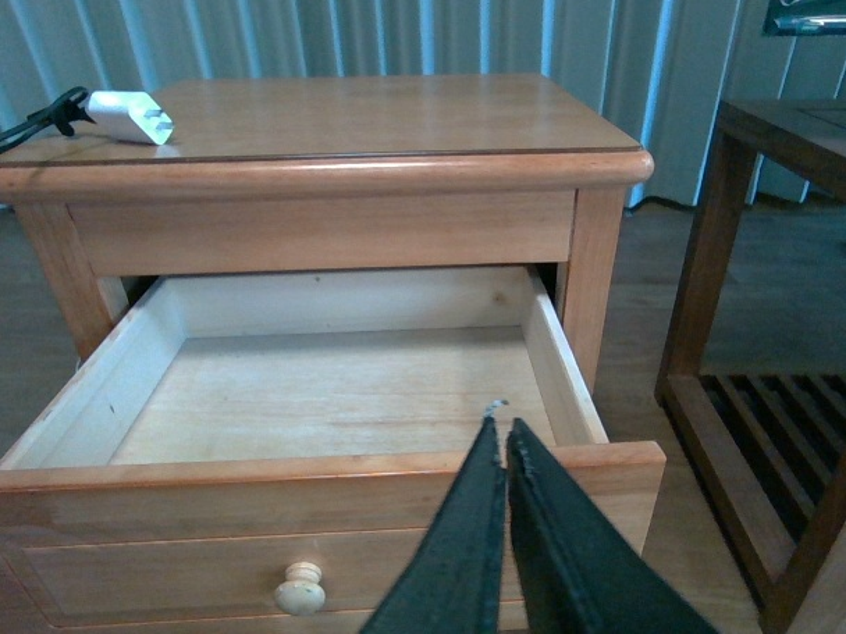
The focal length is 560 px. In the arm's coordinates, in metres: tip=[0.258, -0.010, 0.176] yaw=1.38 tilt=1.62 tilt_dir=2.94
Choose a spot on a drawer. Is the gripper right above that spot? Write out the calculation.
Drawer: pixel (334, 474)
Where the gripper would land: below the image
Gap right in the image ≈ -0.063 m
Gap up in the image ≈ 0.116 m
Image right, in the arm's axes = (cos(yaw), sin(yaw)) = (cos(1.38), sin(1.38)) = (0.190, 0.982)
Image up, in the arm's axes = (-sin(yaw), cos(yaw)) = (-0.982, 0.190)
Move = gap right * image right + gap up * image up = -0.063 * (0.190, 0.982) + 0.116 * (-0.982, 0.190) = (-0.126, -0.040) m
New position = tip + move = (0.258, -0.010) + (-0.126, -0.040) = (0.132, -0.050) m
Distance to move = sqrt((-0.126)^2 + (-0.040)^2) = 0.132 m
Lined up (within 0.02 m)? 0.132 >= 0.02, so no
